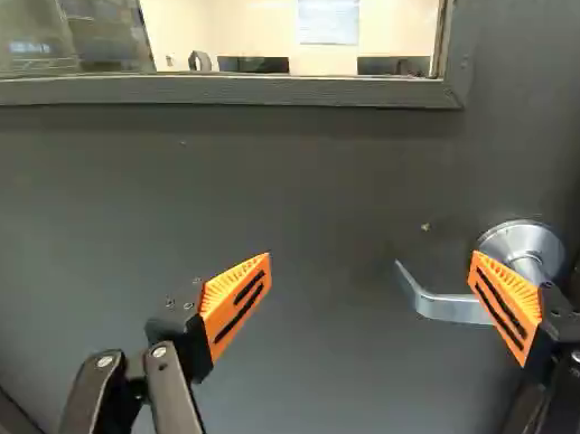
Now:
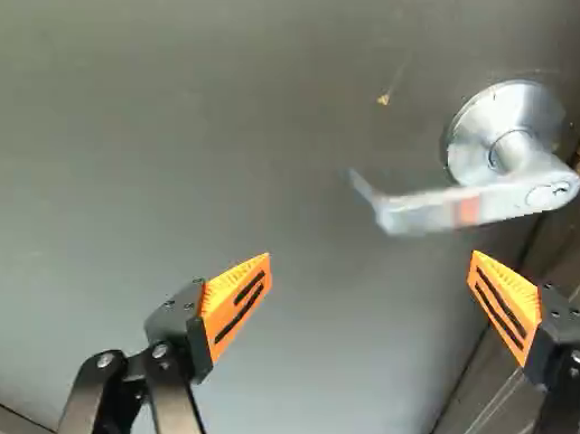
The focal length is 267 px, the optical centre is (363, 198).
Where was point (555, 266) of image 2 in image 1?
hidden
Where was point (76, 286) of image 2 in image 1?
hidden
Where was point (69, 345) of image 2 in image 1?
hidden
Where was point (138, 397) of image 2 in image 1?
on the gripper
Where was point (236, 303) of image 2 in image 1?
on the gripper
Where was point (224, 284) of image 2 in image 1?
on the gripper
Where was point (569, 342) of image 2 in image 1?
on the gripper
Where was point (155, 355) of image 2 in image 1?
on the gripper
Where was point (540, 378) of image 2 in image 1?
on the gripper
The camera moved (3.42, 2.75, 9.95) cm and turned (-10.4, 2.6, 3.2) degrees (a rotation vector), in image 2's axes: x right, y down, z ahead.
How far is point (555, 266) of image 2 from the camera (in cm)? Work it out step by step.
Match in image 1: hidden, so can't triangulate
Depth ≈ 22.8 cm
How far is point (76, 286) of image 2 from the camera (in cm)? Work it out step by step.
Match in image 1: hidden, so can't triangulate
Depth ≈ 25.0 cm
